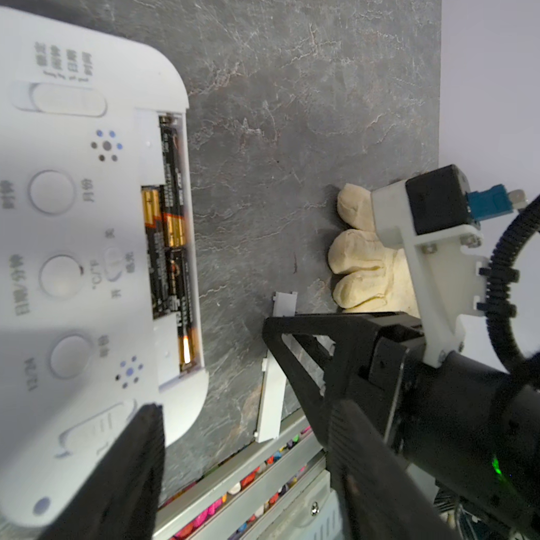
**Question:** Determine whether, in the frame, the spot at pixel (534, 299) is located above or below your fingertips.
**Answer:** above

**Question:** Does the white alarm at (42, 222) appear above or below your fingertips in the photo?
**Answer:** above

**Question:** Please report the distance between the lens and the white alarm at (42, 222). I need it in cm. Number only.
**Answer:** 9.5

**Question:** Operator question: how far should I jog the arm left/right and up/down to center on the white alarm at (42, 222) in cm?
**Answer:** left by 5.4, then up by 4.6

